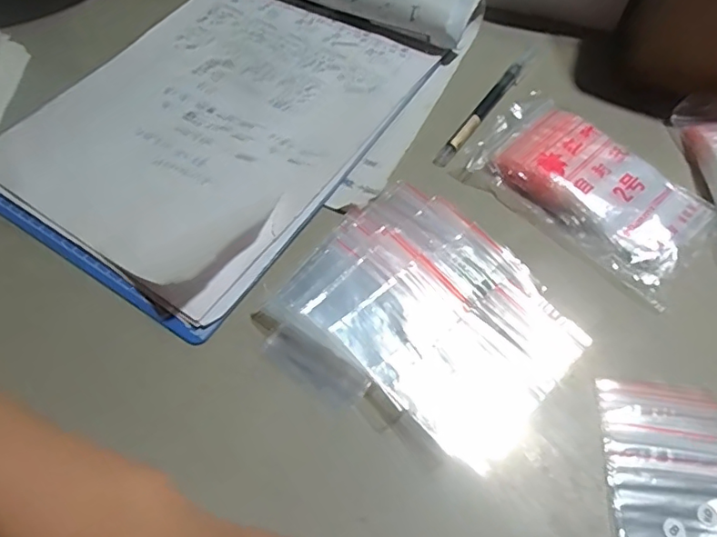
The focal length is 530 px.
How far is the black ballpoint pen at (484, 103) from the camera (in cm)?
39.3
